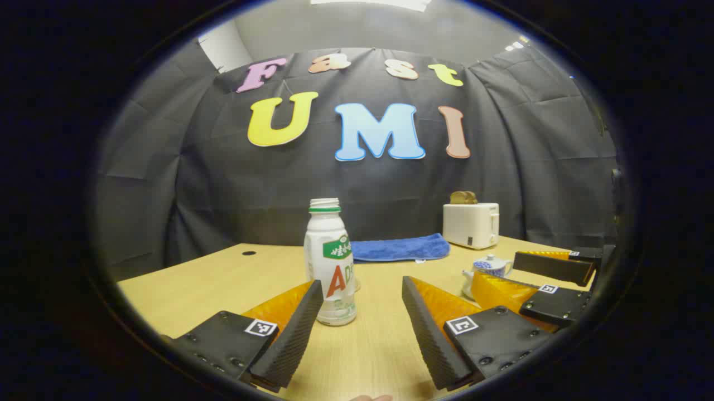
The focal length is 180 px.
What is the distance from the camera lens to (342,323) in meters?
0.20

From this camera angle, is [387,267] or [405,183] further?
[405,183]

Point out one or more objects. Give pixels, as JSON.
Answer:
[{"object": "water bottle", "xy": [330, 262]}, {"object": "desk", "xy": [184, 289]}]

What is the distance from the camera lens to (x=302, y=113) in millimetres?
683

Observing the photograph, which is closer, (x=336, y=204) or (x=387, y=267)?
(x=336, y=204)

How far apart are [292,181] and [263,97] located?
1.933ft

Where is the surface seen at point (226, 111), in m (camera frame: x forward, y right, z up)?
(0.676, -0.751, 0.608)

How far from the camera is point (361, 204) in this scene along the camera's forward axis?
0.69 metres

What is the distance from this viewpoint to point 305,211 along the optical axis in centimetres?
68.1

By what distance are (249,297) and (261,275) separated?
0.423 ft

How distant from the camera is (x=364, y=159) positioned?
68.9 centimetres

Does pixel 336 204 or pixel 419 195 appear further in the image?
pixel 419 195

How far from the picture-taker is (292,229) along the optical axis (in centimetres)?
68.0

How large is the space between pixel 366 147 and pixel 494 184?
59.4 cm

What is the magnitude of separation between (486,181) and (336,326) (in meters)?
0.84

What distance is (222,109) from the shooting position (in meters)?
0.68

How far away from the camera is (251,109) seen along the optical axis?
680 mm

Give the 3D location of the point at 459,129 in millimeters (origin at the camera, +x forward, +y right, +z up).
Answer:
(710, 506, 423)
